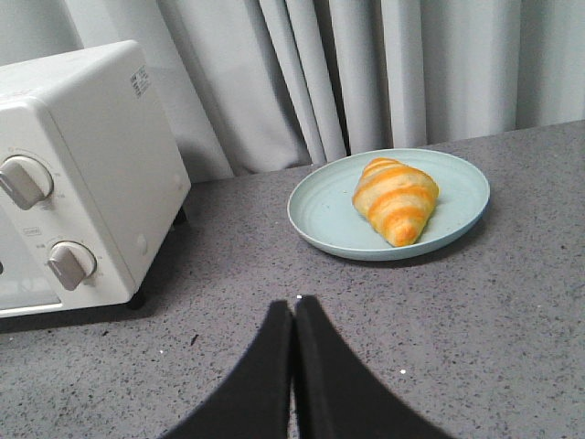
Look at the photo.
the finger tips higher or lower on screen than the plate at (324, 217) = lower
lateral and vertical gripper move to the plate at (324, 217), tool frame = 0.03 m to the right, 0.11 m down
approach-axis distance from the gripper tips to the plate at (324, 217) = 0.35 m
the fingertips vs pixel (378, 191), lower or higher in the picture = lower
